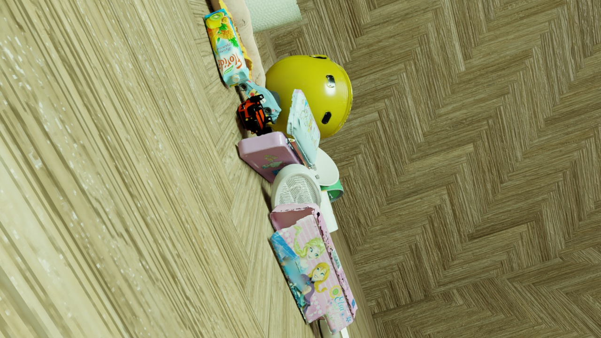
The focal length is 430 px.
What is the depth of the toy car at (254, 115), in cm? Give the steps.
Edges: (247, 98), (261, 135)
Physical span: about 6.5 cm
Span in pixels = sqrt((261 - 247)^2 + (135 - 98)^2) = 40 px
Depth = focal length * physical span / span in pixels = 430 * 6.5 / 40 = 69.9 cm
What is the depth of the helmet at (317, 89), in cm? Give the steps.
Edges: (266, 86), (351, 86)
Physical span: about 19.5 cm
Span in pixels = 351 - 266 = 85 px
Depth = focal length * physical span / span in pixels = 430 * 19.5 / 85 = 98.6 cm
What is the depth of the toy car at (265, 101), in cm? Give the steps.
Edges: (239, 84), (276, 122)
Physical span: about 9.8 cm
Span in pixels = sqrt((276 - 239)^2 + (122 - 84)^2) = 53 px
Depth = focal length * physical span / span in pixels = 430 * 9.8 / 53 = 79.5 cm
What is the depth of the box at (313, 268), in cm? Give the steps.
Edges: (287, 203), (336, 333)
Physical span: about 22.1 cm
Span in pixels = sqrt((336 - 287)^2 + (333 - 203)^2) = 139 px
Depth = focal length * physical span / span in pixels = 430 * 22.1 / 139 = 68.4 cm
